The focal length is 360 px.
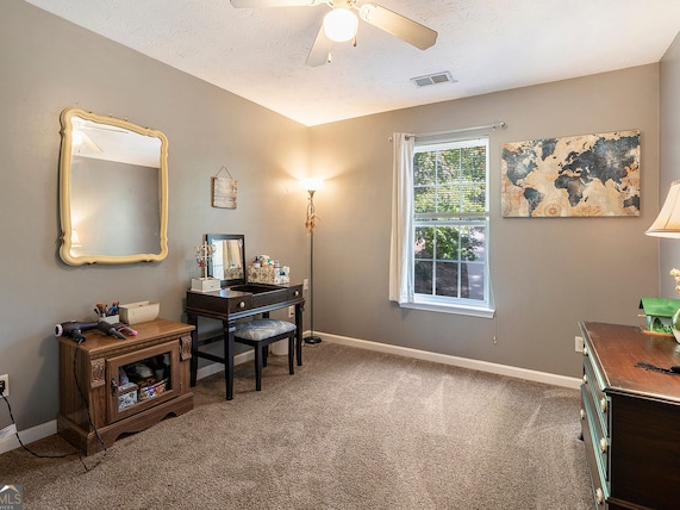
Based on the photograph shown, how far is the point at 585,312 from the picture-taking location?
9.70 ft

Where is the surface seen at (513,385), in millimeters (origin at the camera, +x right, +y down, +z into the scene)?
(1445, 1087, 3026)

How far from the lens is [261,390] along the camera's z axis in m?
2.82

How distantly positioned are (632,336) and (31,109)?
3468mm

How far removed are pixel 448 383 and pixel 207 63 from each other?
127 inches

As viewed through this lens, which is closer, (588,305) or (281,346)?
(588,305)

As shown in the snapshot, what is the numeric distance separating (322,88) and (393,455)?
2.91 m

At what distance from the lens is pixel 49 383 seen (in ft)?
6.96

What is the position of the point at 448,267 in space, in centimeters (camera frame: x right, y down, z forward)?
(108, 12, 362)

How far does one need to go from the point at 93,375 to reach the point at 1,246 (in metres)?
0.88

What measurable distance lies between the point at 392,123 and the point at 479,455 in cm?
305

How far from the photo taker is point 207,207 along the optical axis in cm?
309

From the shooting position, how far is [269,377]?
3101 millimetres

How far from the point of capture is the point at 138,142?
2537 mm

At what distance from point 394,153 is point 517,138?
1.11m

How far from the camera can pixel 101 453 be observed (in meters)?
1.94

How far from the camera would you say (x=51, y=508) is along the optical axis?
60.6 inches

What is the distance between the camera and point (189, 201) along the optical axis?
2.94 m

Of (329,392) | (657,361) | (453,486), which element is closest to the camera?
(657,361)

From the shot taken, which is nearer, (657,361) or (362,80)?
(657,361)

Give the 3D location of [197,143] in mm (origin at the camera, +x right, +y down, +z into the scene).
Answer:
(-1215, -944, 2973)

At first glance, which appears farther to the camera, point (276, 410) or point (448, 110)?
point (448, 110)

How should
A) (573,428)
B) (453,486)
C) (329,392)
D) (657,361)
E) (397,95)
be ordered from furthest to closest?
(397,95) > (329,392) > (573,428) > (453,486) > (657,361)
